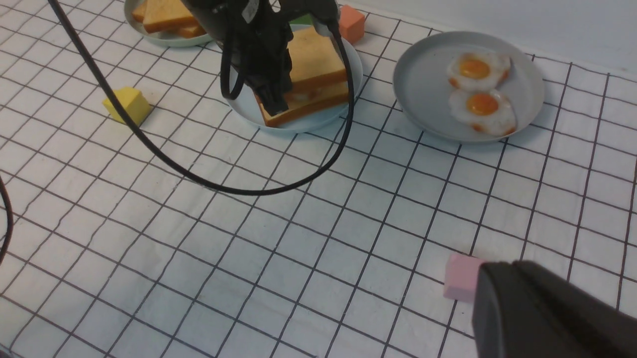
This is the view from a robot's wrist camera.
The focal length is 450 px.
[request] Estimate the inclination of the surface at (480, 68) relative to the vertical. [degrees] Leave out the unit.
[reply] 87
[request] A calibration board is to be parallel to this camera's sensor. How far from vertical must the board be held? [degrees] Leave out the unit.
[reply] 58
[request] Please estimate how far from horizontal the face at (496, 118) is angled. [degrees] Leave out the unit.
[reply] 3
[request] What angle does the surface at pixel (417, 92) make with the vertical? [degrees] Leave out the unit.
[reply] 89
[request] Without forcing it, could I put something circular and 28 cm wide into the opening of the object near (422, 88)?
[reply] no
